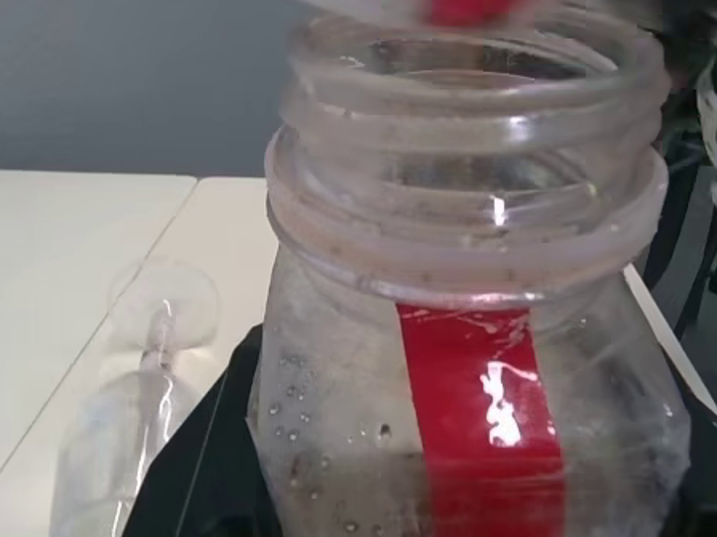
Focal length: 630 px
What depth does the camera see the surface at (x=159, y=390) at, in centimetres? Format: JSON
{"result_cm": 30.9}
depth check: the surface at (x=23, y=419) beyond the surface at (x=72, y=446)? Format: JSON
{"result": true}
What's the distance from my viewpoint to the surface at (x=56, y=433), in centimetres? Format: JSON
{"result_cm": 33.5}
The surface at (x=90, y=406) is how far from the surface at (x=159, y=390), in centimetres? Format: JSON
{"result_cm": 3.3}
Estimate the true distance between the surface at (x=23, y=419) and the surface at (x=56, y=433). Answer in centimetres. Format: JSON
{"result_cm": 2.5}
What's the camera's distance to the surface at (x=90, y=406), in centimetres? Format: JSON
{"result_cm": 30.5}
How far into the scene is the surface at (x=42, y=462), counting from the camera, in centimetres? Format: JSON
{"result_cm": 32.0}
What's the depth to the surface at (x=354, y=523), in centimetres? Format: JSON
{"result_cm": 6.0}
